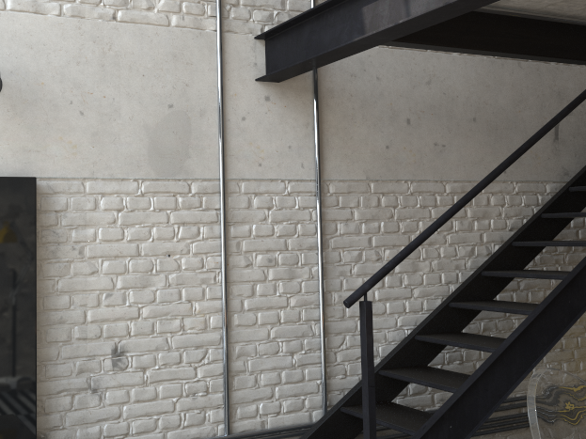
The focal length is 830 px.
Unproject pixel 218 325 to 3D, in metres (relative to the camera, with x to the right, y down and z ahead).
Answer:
(-0.38, 0.54, 4.32)

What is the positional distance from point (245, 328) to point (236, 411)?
42 centimetres

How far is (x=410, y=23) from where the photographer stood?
327 centimetres

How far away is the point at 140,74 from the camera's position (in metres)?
4.14

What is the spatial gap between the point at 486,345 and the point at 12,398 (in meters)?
2.24

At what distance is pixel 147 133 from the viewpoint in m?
4.16

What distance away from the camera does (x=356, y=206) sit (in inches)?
186

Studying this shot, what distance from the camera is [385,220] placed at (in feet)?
15.8

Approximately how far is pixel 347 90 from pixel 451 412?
1873 millimetres

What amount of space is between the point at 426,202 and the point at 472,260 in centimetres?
49

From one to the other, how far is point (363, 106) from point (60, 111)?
1726 millimetres

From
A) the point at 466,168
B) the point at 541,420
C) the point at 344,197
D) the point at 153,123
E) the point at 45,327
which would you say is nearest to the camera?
the point at 541,420

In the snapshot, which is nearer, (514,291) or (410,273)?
(410,273)

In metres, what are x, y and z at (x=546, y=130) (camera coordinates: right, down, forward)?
(1.28, -0.45, 4.17)

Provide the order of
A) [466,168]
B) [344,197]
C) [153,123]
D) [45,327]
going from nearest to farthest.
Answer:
1. [45,327]
2. [153,123]
3. [344,197]
4. [466,168]

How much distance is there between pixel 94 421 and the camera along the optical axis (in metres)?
4.01

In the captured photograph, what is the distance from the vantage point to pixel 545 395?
2.85 metres

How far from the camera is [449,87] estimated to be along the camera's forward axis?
5062 millimetres

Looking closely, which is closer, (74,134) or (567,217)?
(74,134)

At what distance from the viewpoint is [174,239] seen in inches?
166

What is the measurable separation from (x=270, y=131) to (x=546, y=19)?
5.01ft

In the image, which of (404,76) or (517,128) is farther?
(517,128)

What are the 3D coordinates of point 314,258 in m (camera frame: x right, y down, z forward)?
(0.12, 0.21, 4.60)
